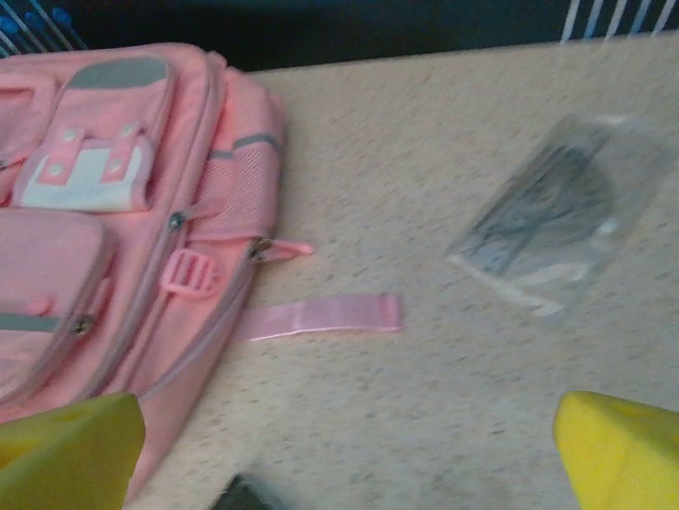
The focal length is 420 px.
**From the wrist camera view, is the backpack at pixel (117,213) on the gripper's left side?**
yes

**Tell me how far into the scene the backpack sits, measured from the camera. Tell me briefly.**
Its depth is about 31 cm.

**10 cm forward along the gripper axis — would that still leave it short of the loose strap?**
yes

**What direction, left or right, puts the gripper in line with the loose strap? Tell me briefly.**
For the loose strap, it's left.

